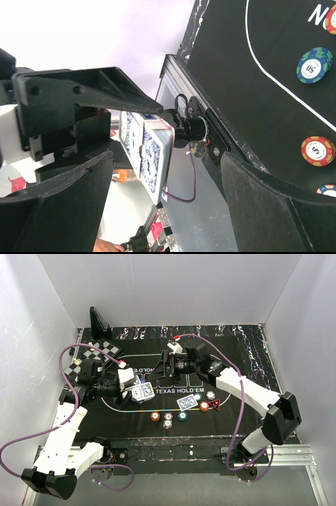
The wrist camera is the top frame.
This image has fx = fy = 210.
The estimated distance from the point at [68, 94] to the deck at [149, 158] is 9.2 cm.
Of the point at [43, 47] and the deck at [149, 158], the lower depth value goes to the deck at [149, 158].
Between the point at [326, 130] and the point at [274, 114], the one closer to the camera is the point at [326, 130].
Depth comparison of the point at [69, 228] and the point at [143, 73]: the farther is the point at [143, 73].
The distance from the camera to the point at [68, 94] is 18.2 cm.
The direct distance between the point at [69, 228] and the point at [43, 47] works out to 61.2 cm.
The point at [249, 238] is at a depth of 9.5 cm.
